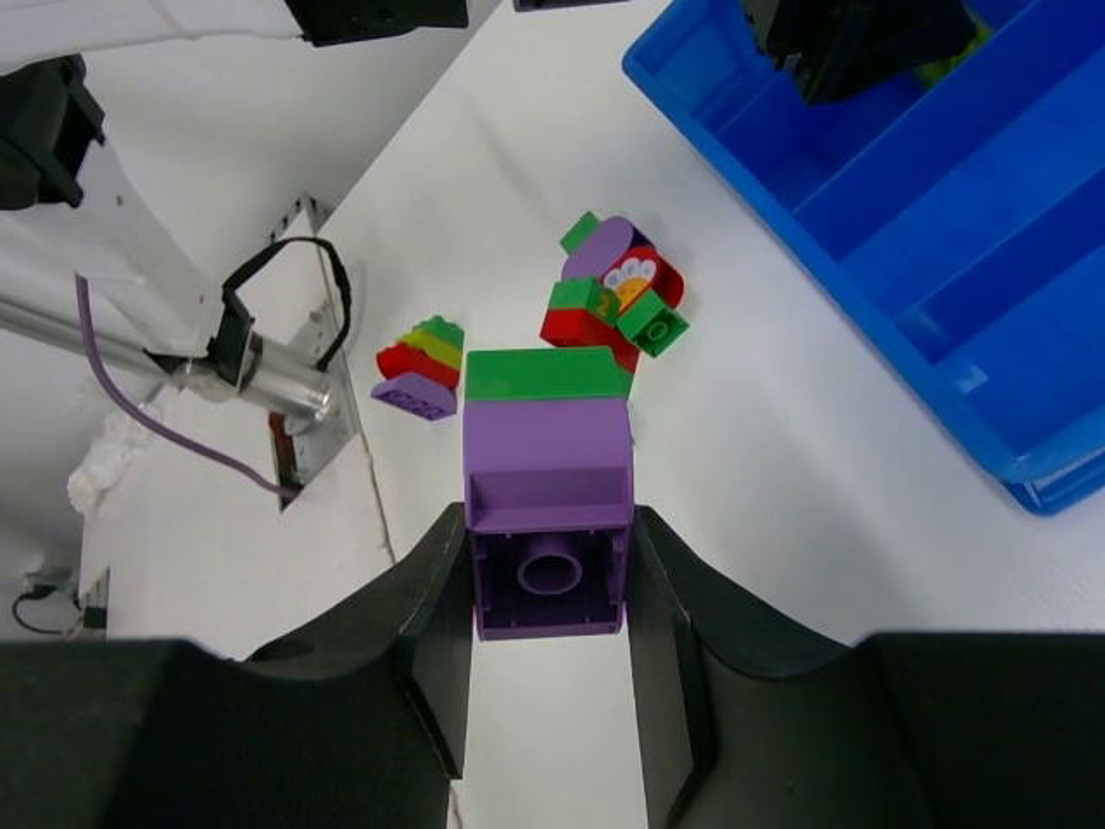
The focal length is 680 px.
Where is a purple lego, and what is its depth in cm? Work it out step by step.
Location: (546, 461)
Edges: (466, 521), (632, 515)
Size in pixels = √((632 - 466)² + (521 - 515)²) = 166 px
Actual size ≈ 3.1 cm
Depth = focal length · actual size / size in pixels = 680 · 3.1 / 166 = 12.7 cm
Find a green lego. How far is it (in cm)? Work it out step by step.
Location: (650, 323)
Edges: (633, 342), (668, 307)
Size in pixels = √((668 - 633)² + (342 - 307)²) = 49 px
Actual size ≈ 3.1 cm
Depth = focal length · actual size / size in pixels = 680 · 3.1 / 49 = 43.0 cm
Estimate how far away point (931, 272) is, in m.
0.340
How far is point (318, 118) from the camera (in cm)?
84.0
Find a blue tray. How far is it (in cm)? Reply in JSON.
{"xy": [941, 208], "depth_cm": 34.6}
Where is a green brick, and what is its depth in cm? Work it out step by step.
Location: (536, 372)
Edges: (466, 377), (623, 372)
Size in pixels = √((623 - 466)² + (377 - 372)²) = 157 px
Actual size ≈ 3.1 cm
Depth = focal length · actual size / size in pixels = 680 · 3.1 / 157 = 13.4 cm
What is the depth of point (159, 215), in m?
0.861
